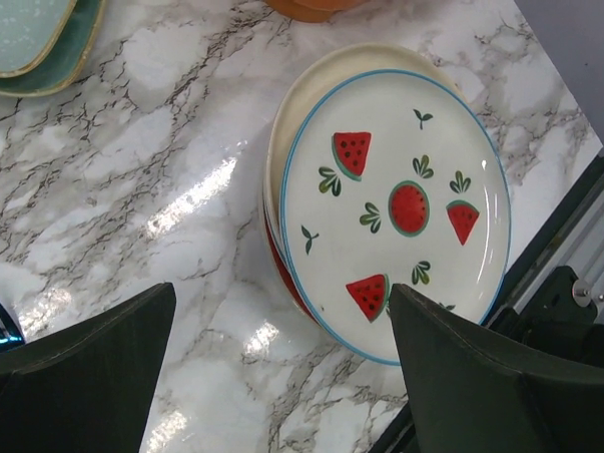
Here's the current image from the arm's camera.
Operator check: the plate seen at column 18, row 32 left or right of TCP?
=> left
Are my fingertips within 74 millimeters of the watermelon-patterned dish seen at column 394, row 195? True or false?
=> false
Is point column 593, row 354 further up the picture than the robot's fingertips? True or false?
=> false
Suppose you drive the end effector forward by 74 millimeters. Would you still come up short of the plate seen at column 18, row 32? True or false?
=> true
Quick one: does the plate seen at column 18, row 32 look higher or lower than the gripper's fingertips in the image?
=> higher
